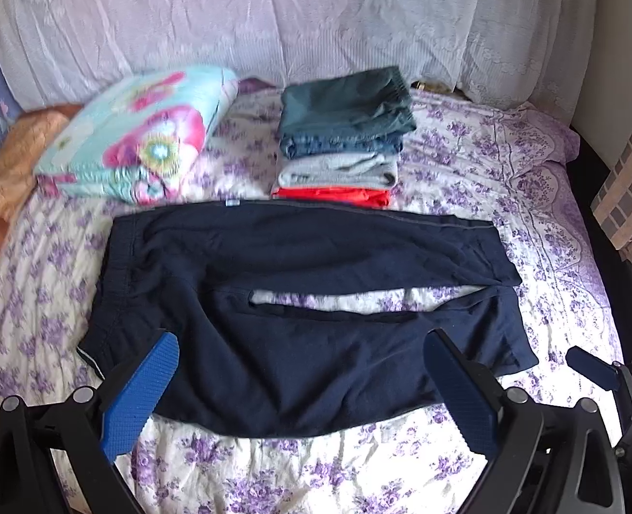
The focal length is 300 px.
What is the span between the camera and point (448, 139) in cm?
63.8

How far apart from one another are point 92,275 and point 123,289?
10.3 centimetres

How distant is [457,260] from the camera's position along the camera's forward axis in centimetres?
48.6

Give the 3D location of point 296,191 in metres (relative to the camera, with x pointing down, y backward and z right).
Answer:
(-0.120, -0.536, -0.035)

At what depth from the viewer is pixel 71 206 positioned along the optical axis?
1.597 ft

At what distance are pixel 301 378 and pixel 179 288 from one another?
209 millimetres

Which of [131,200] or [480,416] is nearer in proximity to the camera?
[480,416]

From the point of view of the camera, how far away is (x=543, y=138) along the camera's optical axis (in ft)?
1.888

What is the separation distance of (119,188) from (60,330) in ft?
0.975

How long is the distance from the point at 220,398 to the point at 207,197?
1.184ft

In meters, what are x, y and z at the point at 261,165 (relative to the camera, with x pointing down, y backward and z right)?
(-0.191, -0.599, -0.112)

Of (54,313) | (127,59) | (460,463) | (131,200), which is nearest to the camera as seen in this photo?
(460,463)

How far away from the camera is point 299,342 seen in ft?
1.206

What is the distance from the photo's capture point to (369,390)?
35.5 cm

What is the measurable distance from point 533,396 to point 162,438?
55.0cm

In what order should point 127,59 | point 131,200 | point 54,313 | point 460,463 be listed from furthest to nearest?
point 127,59
point 131,200
point 54,313
point 460,463

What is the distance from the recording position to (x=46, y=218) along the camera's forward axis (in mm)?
459

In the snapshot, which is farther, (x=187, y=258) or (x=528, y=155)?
(x=528, y=155)

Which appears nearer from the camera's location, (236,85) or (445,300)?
(445,300)

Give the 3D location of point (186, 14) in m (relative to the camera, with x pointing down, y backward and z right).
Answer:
(-0.612, -0.514, -0.319)

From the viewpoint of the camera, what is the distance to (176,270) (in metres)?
0.408

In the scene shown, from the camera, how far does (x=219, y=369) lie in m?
0.351

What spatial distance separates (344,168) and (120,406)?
512 millimetres
